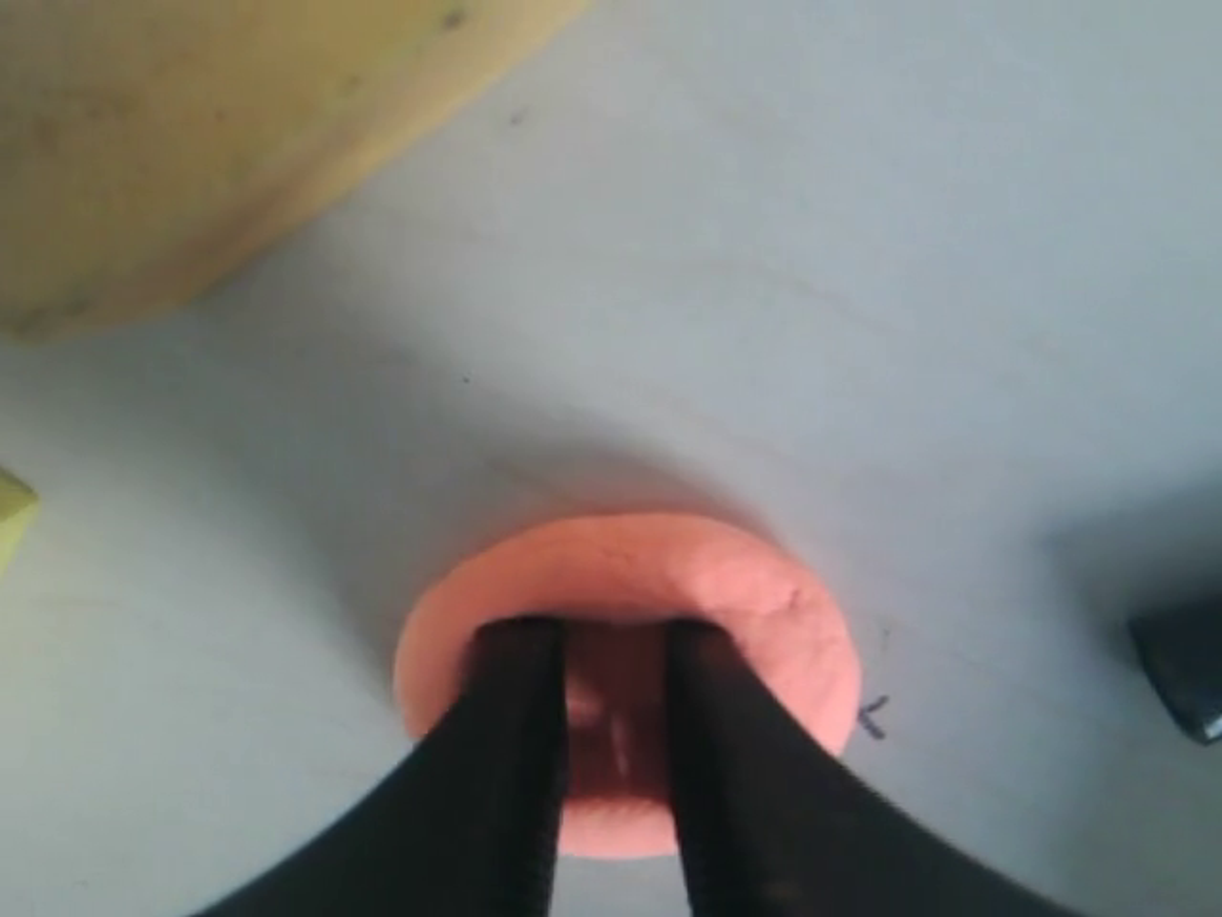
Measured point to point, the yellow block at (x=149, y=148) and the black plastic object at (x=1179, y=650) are 0.13 m apart.
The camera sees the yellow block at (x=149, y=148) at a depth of 0.08 m.
